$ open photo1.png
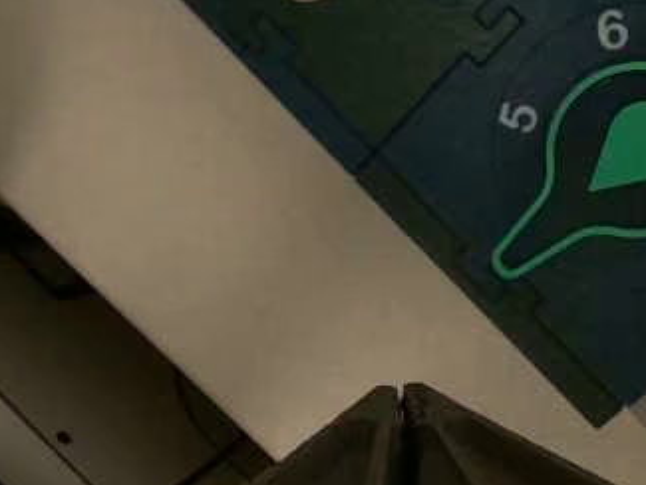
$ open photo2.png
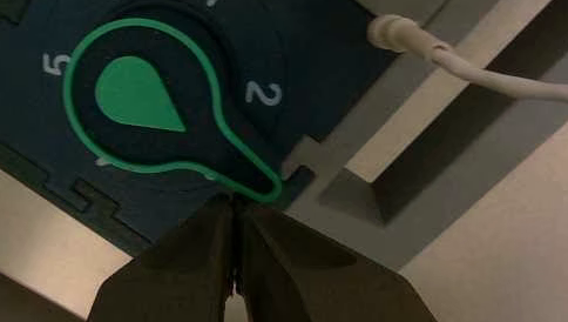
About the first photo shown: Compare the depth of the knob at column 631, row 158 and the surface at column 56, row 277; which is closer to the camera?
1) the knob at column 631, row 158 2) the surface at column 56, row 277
1
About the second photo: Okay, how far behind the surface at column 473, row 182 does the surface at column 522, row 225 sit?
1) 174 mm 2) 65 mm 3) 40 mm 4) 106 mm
4
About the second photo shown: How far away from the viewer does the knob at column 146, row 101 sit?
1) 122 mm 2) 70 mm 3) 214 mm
1
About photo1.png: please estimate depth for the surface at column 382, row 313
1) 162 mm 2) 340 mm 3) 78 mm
2
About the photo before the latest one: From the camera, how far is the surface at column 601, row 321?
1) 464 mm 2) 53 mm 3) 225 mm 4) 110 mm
3
